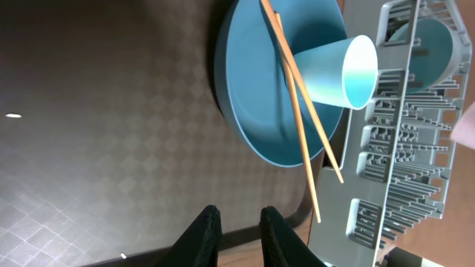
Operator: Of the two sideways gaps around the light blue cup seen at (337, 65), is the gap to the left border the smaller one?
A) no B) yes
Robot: A) no
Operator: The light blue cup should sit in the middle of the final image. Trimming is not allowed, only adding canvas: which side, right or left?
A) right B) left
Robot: A) right
